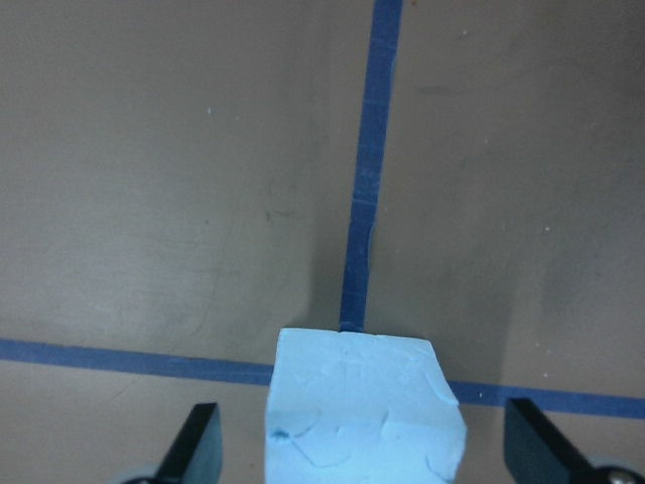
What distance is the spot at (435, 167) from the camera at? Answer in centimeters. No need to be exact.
Approx. 18cm.
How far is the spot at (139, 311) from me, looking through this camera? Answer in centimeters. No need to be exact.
Approx. 19cm.
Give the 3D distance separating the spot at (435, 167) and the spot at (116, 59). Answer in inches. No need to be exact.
Approx. 5in.
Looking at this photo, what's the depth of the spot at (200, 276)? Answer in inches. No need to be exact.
Approx. 7in.
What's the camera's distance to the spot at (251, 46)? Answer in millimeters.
Approx. 167mm.
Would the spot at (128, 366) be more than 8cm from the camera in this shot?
Yes.
